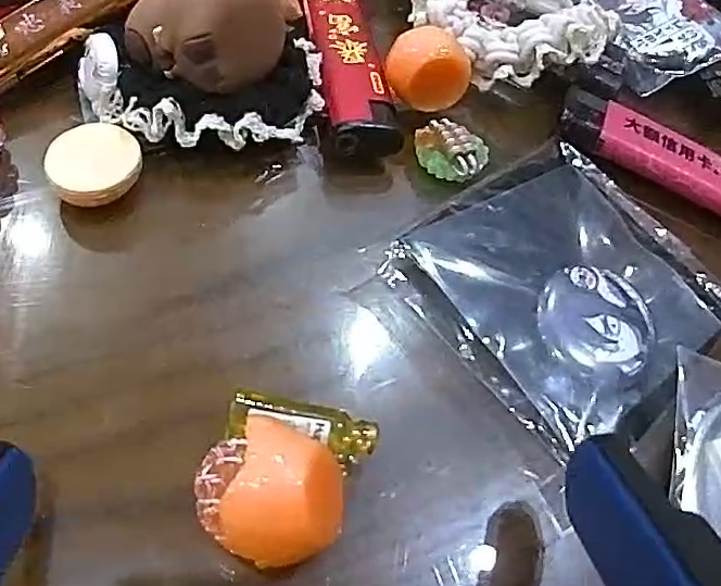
Question: How much more distant than the spot at pixel <386, 470> is the spot at pixel <146, 154>?
Answer: The spot at pixel <146, 154> is farther by 37 millimetres.

Question: Compute the depth of the orange cap at <272, 494> in camera coordinates.
Answer: Roughly 100 millimetres from the viewpoint.

Question: Give me the range from the camera to the spot at pixel <299, 307>.
Answer: The spot at pixel <299, 307> sits about 148 millimetres away.

Question: What is the depth value of the spot at pixel <427, 507>?
Answer: About 126 millimetres.

Question: Which is farther out, the spot at pixel <53, 54> or the spot at pixel <167, 410>?
Answer: The spot at pixel <53, 54> is further.

Question: What's the distance from my viewpoint to the spot at pixel <416, 569>?
Answer: About 119 millimetres from the camera.

